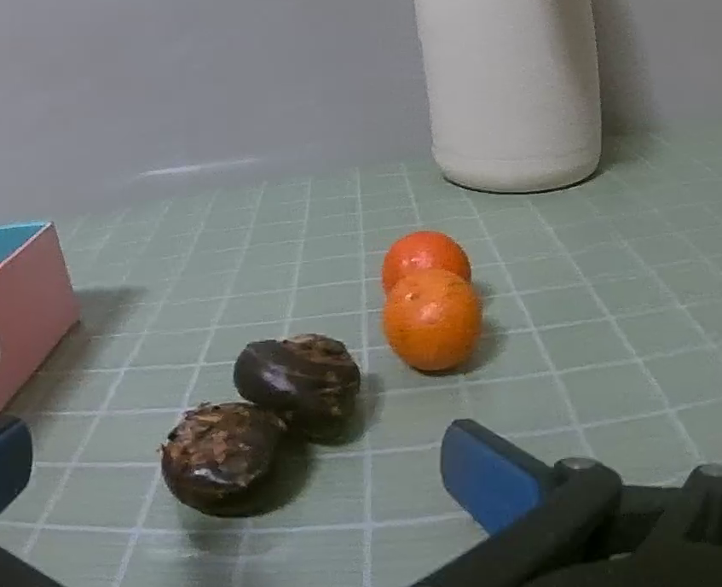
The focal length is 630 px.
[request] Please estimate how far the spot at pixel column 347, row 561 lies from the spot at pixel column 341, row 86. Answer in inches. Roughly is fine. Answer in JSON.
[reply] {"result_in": 17}
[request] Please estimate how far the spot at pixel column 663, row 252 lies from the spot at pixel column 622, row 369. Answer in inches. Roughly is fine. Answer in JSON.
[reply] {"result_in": 5}
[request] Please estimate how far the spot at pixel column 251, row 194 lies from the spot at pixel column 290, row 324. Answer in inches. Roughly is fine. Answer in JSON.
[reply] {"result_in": 9}
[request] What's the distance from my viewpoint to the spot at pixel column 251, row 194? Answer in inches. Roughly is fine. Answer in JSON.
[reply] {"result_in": 20}
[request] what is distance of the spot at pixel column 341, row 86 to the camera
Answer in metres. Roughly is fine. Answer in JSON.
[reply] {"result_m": 0.54}
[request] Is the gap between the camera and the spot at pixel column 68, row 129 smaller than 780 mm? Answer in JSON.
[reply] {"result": true}
